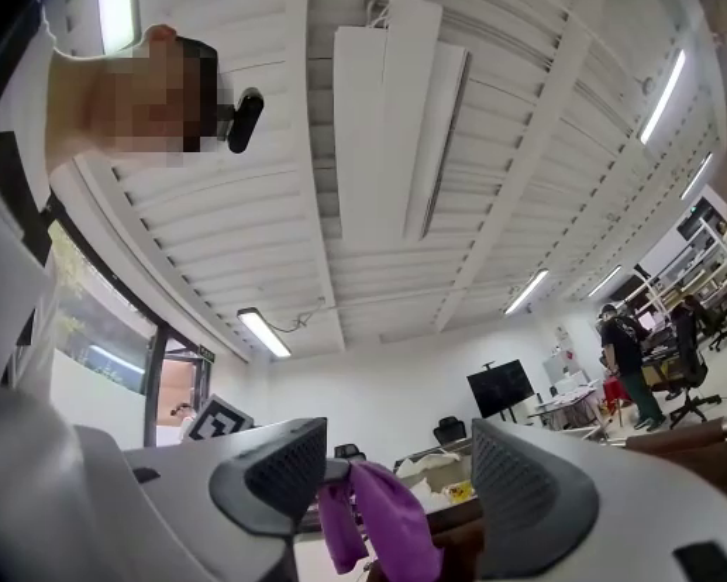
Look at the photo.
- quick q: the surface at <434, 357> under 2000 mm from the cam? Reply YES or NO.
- NO
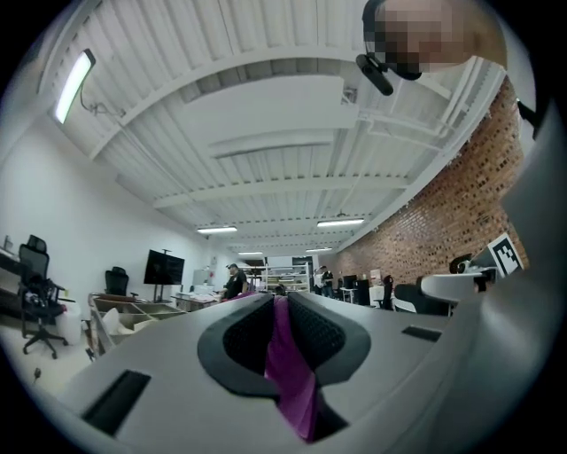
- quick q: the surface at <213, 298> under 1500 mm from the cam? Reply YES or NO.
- NO
